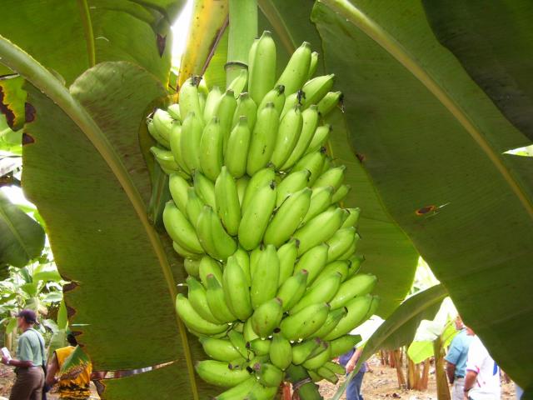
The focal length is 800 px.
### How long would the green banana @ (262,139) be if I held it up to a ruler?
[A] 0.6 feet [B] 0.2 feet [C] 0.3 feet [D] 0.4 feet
[D] 0.4 feet

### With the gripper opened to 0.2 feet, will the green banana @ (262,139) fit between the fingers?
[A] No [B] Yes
[B] Yes

